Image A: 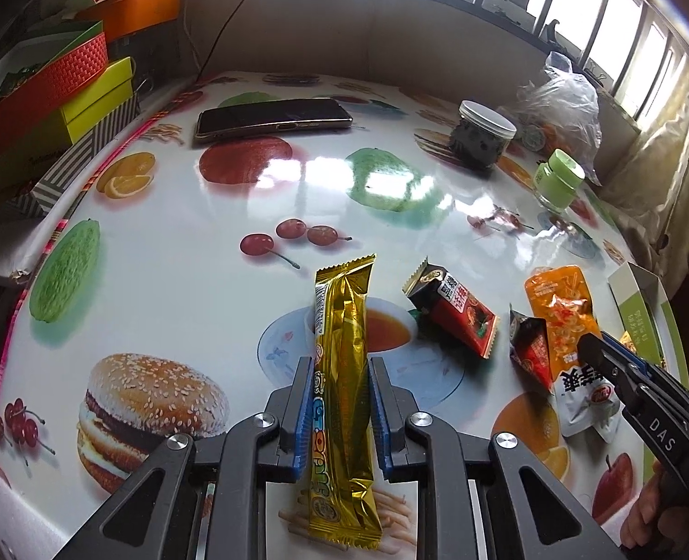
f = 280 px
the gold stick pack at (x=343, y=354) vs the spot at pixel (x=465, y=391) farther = spot at pixel (x=465, y=391)
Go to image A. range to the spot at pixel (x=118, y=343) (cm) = 11.7
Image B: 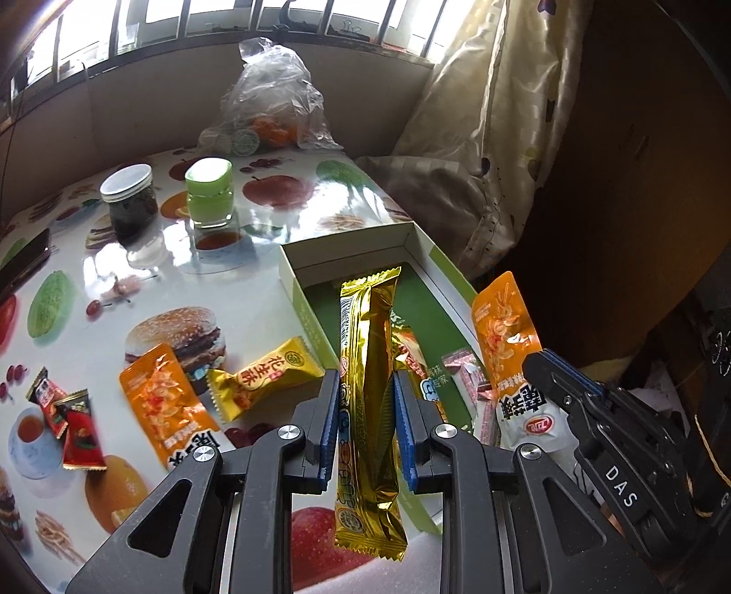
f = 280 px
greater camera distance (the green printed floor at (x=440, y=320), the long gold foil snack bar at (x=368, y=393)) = green printed floor
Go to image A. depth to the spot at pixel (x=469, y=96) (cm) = 42.9
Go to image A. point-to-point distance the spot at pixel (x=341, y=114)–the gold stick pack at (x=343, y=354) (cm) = 26.3
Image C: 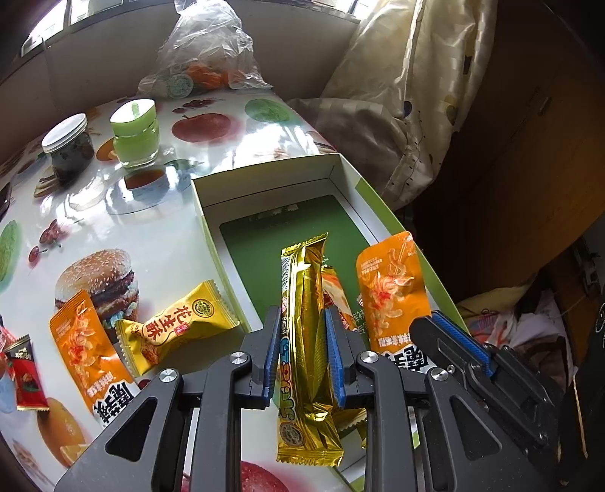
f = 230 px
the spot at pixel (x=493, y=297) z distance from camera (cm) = 61.3
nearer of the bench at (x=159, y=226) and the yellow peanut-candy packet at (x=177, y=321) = yellow peanut-candy packet
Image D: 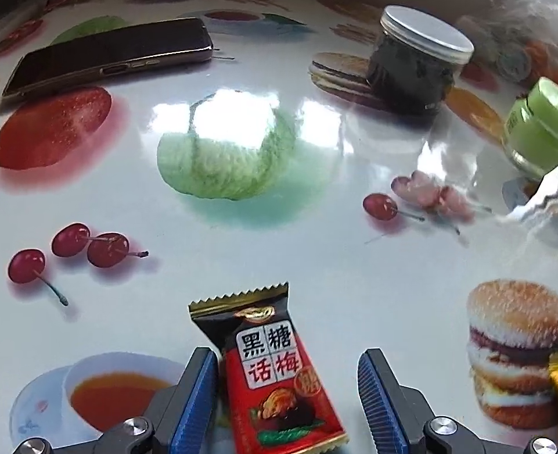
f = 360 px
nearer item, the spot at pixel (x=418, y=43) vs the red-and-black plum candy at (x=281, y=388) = red-and-black plum candy at (x=281, y=388)
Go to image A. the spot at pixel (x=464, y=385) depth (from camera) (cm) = 13.7
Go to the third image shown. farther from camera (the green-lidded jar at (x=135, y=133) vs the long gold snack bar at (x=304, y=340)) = green-lidded jar
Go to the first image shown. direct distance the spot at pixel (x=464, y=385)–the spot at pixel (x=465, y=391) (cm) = 0.4
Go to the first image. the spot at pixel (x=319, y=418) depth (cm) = 10.1
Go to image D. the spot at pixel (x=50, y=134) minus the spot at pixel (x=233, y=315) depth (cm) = 6.4
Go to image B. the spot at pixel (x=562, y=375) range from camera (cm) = 11.9
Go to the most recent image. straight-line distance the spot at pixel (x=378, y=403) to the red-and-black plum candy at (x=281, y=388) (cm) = 3.1
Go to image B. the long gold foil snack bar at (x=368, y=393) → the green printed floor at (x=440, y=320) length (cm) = 17.0
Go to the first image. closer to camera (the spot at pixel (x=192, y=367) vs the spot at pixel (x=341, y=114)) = spot at pixel (x=192, y=367)
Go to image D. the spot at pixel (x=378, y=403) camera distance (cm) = 8.6
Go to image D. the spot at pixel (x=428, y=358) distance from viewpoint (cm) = 13.3
